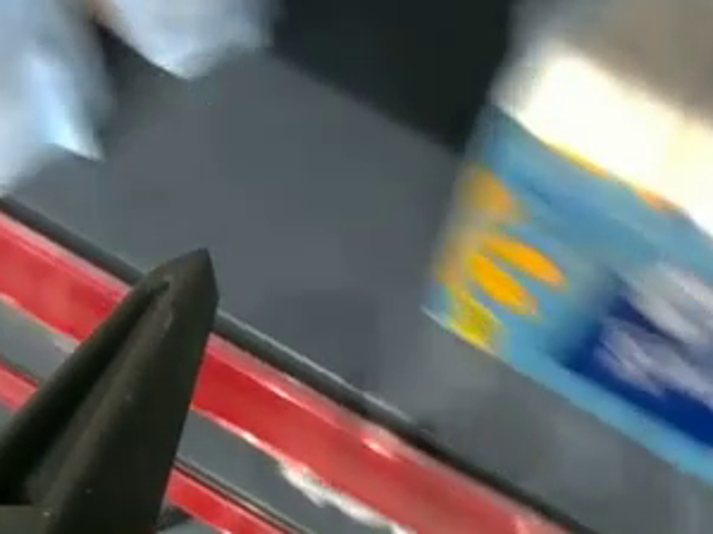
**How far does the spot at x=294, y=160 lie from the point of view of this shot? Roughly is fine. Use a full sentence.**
The distance between the lens and the spot at x=294, y=160 is 14 inches.

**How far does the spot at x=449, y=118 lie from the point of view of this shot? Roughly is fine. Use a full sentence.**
The distance between the lens and the spot at x=449, y=118 is 15 inches.

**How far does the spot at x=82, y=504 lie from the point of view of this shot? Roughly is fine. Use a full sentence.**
The distance between the lens and the spot at x=82, y=504 is 3 inches.

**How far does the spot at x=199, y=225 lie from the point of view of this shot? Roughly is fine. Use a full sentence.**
The distance between the lens and the spot at x=199, y=225 is 13 inches.

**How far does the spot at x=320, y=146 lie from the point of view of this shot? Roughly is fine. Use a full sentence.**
The distance between the lens and the spot at x=320, y=146 is 14 inches.

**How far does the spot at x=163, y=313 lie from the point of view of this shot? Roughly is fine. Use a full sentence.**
The distance between the lens and the spot at x=163, y=313 is 4 inches.

